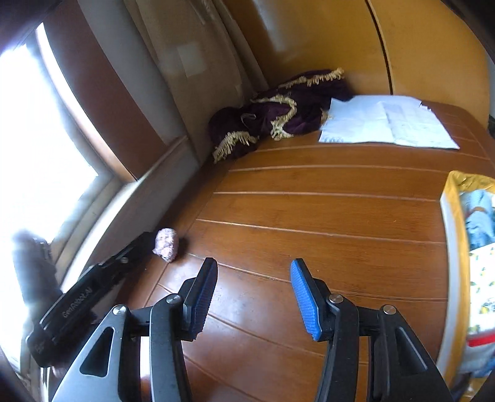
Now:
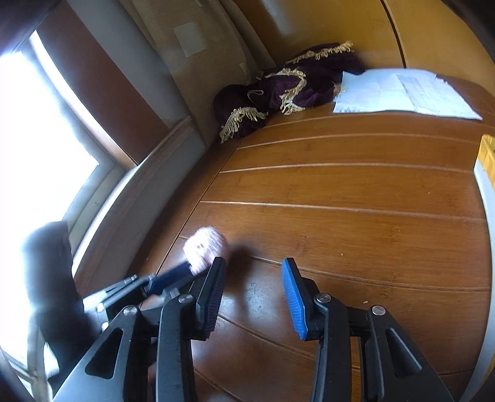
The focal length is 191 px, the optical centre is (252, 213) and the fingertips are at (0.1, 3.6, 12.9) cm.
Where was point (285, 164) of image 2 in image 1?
[273, 190]
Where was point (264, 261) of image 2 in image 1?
[254, 274]
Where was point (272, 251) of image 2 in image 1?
[260, 266]
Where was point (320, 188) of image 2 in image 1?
[303, 215]
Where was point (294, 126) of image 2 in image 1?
[282, 152]
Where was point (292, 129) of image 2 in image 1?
[280, 156]
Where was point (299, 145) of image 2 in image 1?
[286, 173]
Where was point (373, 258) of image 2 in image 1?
[343, 274]
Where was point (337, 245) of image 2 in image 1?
[314, 263]
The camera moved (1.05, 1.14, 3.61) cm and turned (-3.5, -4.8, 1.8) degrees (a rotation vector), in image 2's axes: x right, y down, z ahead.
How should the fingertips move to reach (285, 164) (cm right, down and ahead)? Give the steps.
Same point in image 1: (273, 190)
Lens distortion: too large to triangulate
Estimated depth ≈ 23.6 cm
Right of the camera ≈ 4.2 cm
Down from the camera ≈ -6.3 cm
Offset = (right, down, depth) - fingertips = (4.2, -6.3, 23.6) - (0.1, 3.6, 12.9) = (4.1, -9.9, 10.7) cm
Between the fingers? no
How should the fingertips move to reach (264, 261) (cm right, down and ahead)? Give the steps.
Same point in image 1: (254, 274)
Lens distortion: small
Without the rotation = (254, 274) rotated by (3.5, 4.8, -1.8) degrees = (272, 261)
Shift in x = 272 - 264 = 8 px, too small to triangulate
Estimated depth ≈ 16.3 cm
Right of the camera = (x - centre x) · depth / focal length = (264 - 252) · 16.3 / 191 = 1.0 cm
Down from the camera = (y - centre y) · depth / focal length = (261 - 213) · 16.3 / 191 = 4.1 cm
Offset = (right, down, depth) - fingertips = (1.0, 4.1, 16.3) - (0.1, 3.6, 12.9) = (0.9, 0.5, 3.4) cm
Between the fingers? no
